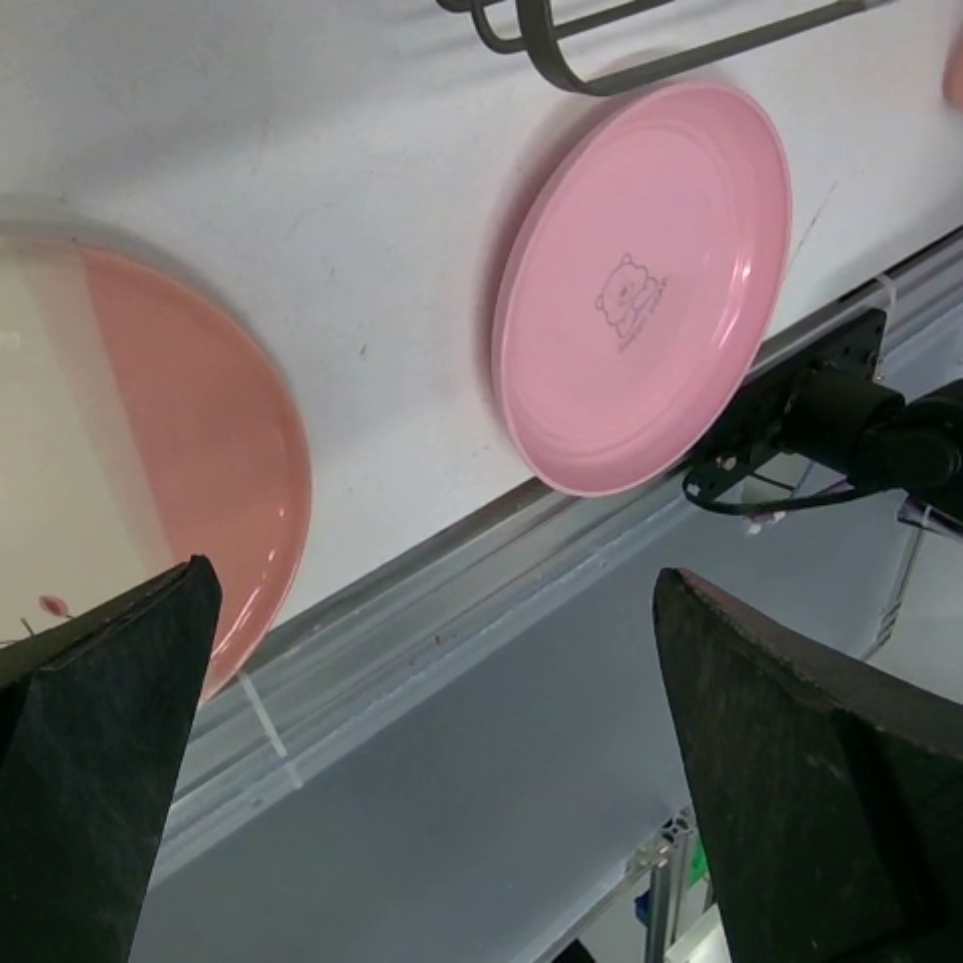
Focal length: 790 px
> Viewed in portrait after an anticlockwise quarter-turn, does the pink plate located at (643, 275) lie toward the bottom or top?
Top.
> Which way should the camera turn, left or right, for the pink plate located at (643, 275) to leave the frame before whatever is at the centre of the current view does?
Left.
